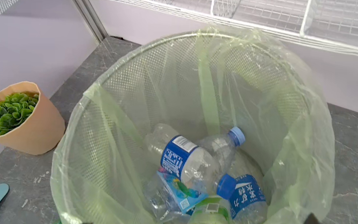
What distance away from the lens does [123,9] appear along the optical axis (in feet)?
2.262

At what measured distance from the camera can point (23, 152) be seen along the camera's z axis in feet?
2.164

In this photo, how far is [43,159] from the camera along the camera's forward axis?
24.94 inches

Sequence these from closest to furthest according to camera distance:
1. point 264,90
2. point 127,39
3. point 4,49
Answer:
point 264,90 < point 4,49 < point 127,39

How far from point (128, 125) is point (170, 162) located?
0.082 metres

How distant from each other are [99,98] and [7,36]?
0.491 meters

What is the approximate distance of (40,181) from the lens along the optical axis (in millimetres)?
602

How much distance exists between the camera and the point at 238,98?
0.375 meters

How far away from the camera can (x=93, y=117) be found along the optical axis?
0.307 meters

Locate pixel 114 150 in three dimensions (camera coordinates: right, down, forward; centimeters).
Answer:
(-8.4, 4.7, 34.0)

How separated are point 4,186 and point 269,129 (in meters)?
0.611

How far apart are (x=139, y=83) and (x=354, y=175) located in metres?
0.425

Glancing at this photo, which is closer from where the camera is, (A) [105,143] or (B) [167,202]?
(A) [105,143]

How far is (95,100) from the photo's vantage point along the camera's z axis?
0.306 metres

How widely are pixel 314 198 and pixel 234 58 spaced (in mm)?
184

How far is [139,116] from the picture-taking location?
0.367 m

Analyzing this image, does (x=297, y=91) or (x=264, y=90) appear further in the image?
(x=264, y=90)

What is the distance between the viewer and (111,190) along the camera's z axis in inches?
12.90

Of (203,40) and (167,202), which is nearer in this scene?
(203,40)

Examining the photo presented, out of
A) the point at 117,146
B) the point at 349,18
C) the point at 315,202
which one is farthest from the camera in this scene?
the point at 349,18

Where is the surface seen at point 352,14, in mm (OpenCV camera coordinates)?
(278, -146, 365)

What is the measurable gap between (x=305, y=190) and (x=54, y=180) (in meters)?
0.222

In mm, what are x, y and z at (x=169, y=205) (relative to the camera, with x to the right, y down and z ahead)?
(-13, 133, 388)
